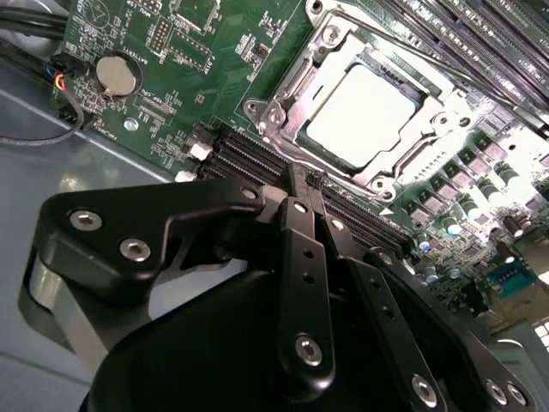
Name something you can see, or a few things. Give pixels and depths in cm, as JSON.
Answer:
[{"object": "cpu cover", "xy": [418, 148], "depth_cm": 17.9}, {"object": "thin locking lever rod", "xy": [403, 47], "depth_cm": 15.2}]

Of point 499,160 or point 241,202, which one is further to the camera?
point 499,160

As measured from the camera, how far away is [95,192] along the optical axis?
0.079m

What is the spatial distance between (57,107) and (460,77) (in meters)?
0.209

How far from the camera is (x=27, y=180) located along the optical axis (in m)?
0.152

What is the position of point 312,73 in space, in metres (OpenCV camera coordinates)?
(0.019, -0.062, 0.160)

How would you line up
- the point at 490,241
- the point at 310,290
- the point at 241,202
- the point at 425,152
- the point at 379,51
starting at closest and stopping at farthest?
the point at 310,290, the point at 241,202, the point at 379,51, the point at 425,152, the point at 490,241

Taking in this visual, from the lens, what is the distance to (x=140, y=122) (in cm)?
18.9

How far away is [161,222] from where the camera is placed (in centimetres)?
8.1

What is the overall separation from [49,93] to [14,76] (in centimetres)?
1.9

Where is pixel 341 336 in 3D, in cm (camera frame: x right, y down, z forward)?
(1.6, 3.1, 7.9)

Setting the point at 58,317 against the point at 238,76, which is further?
the point at 238,76

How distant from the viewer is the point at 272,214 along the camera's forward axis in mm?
116

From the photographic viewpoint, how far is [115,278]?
6.5 cm

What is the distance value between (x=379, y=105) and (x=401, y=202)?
67 mm

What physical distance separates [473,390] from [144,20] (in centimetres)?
18.6

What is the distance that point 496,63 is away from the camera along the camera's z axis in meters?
0.153

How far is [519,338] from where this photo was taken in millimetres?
209
